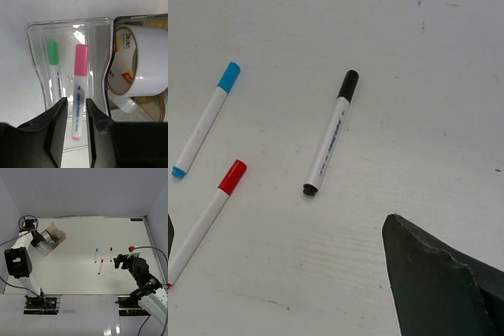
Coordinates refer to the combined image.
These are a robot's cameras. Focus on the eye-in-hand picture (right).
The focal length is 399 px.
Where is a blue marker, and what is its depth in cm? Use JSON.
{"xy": [204, 121], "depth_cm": 36.3}
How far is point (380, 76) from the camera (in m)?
0.365
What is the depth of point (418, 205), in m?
0.321
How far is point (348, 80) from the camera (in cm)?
35.9
